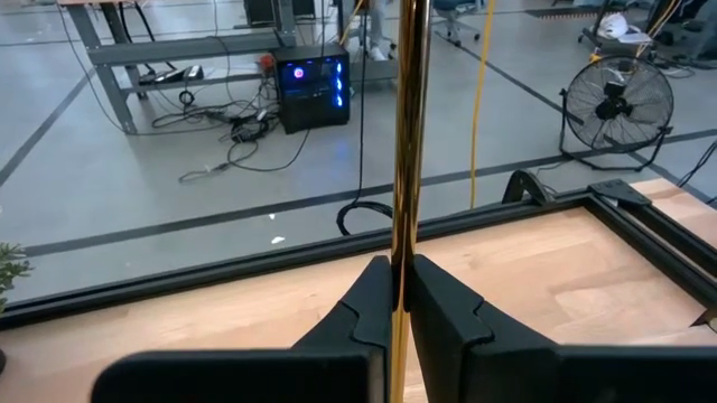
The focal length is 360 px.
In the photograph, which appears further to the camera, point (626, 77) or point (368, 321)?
point (626, 77)

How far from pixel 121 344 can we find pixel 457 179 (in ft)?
6.052

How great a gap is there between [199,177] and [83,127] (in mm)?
1143

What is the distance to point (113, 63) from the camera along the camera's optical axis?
2.106m

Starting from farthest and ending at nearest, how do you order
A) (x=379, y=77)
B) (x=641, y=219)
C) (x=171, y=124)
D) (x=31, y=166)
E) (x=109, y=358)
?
1. (x=379, y=77)
2. (x=171, y=124)
3. (x=31, y=166)
4. (x=641, y=219)
5. (x=109, y=358)

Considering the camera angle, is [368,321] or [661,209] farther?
[661,209]

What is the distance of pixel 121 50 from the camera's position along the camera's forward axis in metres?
2.088

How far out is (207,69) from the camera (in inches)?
98.71

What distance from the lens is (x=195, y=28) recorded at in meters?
2.923

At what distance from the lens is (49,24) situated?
4.042 meters

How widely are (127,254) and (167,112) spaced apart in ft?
4.654

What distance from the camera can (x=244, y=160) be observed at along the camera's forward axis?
2.130m

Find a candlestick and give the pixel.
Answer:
[408, 133]

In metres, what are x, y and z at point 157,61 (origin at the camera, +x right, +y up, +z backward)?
(-1.231, 0.871, -2.168)

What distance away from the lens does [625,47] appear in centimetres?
347.7

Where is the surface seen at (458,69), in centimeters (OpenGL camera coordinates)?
(90.1, 125.4, -334.8)

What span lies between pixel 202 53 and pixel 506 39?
3355 mm

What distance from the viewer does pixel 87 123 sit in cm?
247.3
